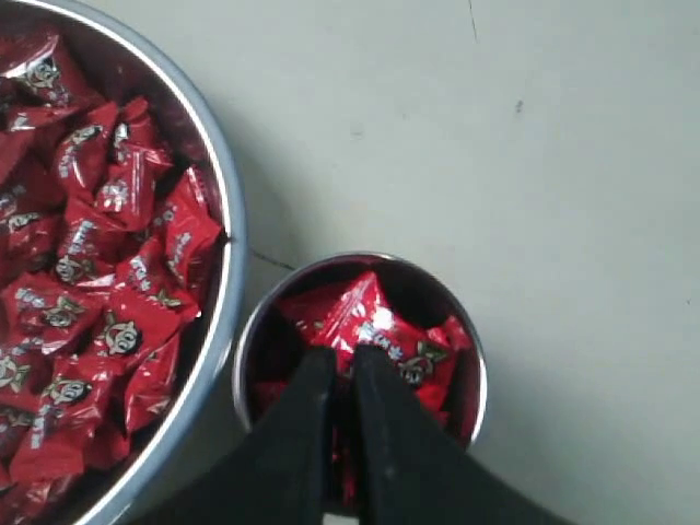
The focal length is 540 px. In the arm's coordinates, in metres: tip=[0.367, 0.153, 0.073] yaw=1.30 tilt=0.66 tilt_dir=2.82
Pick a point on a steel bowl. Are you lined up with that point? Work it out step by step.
Steel bowl: pixel (125, 66)
Spot straight below the gripper: (329, 393)
Error right in the picture ≈ -0.088 m
Error up in the picture ≈ 0.127 m
Picture right, in the arm's axes = (cos(yaw), sin(yaw)) = (cos(1.30), sin(1.30)) = (0.267, 0.964)
Picture up, in the arm's axes = (-sin(yaw), cos(yaw)) = (-0.964, 0.267)
Move = error right * picture right + error up * picture up = -0.088 * (0.267, 0.964) + 0.127 * (-0.964, 0.267) = (-0.146, -0.051) m
Goal = tip + move = (0.367, 0.153) + (-0.146, -0.051) = (0.221, 0.102) m
Distance to move = sqrt((-0.146)^2 + (-0.051)^2) = 0.155 m
Lined up (within 0.02 m)? 0.155 >= 0.02, so no
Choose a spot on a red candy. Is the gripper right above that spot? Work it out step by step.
Red candy: pixel (73, 399)
Spot straight below the gripper: (329, 393)
Error right in the picture ≈ -0.087 m
Error up in the picture ≈ -0.004 m
Picture right, in the arm's axes = (cos(yaw), sin(yaw)) = (cos(1.30), sin(1.30)) = (0.267, 0.964)
Picture up, in the arm's axes = (-sin(yaw), cos(yaw)) = (-0.964, 0.267)
Move = error right * picture right + error up * picture up = -0.087 * (0.267, 0.964) + (-0.004) * (-0.964, 0.267) = (-0.019, -0.085) m
Goal = tip + move = (0.367, 0.153) + (-0.019, -0.085) = (0.348, 0.068) m
Distance to move = sqrt((-0.019)^2 + (-0.085)^2) = 0.087 m
Lined up (within 0.02 m)? 0.087 >= 0.02, so no
